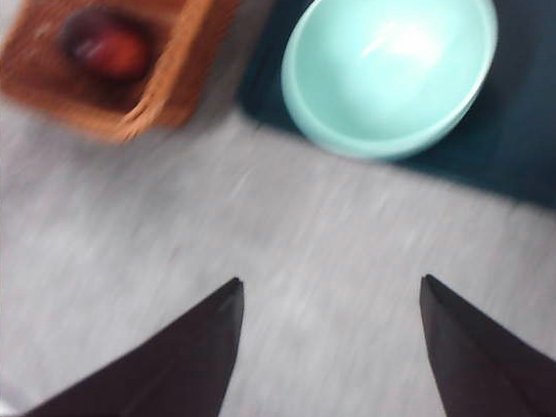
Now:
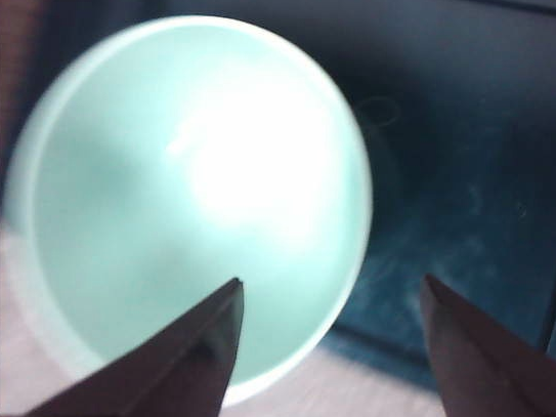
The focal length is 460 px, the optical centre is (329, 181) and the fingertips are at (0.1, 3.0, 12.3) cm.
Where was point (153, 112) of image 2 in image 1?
[353, 28]
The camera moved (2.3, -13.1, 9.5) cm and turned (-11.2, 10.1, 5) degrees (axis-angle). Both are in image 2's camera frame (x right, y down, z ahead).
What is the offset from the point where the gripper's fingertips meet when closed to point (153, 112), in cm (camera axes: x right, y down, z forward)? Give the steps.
In image 1: (353, 28)
Lens distortion: small
With the camera's turn undone = (353, 28) rotated by (11.2, -10.1, -5) degrees = (251, -80)
Disparity in y = -80 − 112 = -192 px
Pixels from centre = -80 − 181 = -261 px
Depth = (focal length × move down − pixels from centre × move ahead) / disparity = (460 × (-13.1) − (-261) × 9.5) / (-192) = (-6026 − (-2479.5)) / (-192) = -3546.5 / (-192) = 18.5 cm
Right of the camera = (x − centre x) × depth / focal length = (153 − 329) × 18.5 / 460 = -7.1 cm
Down from the camera = (y − centre y) × depth / focal length = (112 − 181) × 18.5 / 460 = -2.8 cm
From the fingertips = (right, down, depth) − fingertips = (-7.1, -2.8, 18.5) − (0.1, 3.0, 12.3) = (-7.2, -5.8, 6.2) cm
Between the fingers? no
